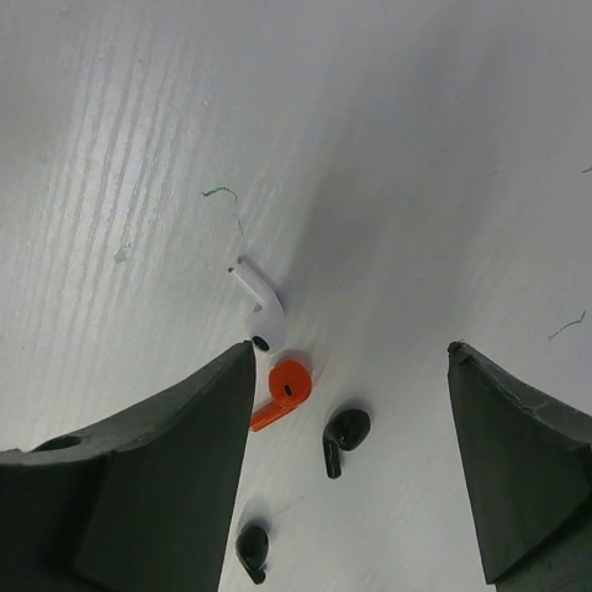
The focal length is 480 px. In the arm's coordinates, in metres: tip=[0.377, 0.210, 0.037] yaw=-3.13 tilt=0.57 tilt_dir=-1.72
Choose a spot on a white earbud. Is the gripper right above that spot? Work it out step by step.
White earbud: at (262, 307)
Spot straight below the gripper: (344, 322)
Error right in the picture ≈ -0.029 m
Error up in the picture ≈ 0.006 m
Picture right, in the arm's axes = (cos(yaw), sin(yaw)) = (cos(-3.13), sin(-3.13)) = (-1.000, -0.012)
Picture up, in the arm's axes = (-sin(yaw), cos(yaw)) = (0.012, -1.000)
Move = error right · picture right + error up · picture up = -0.029 · (-1.000, -0.012) + 0.006 · (0.012, -1.000) = (0.029, -0.006) m
Target = tip + move = (0.377, 0.210) + (0.029, -0.006) = (0.406, 0.204) m
Distance to move = √(0.029² + (-0.006)²) = 0.030 m
Lined up (within 0.02 m)? 0.030 ≥ 0.02, so no
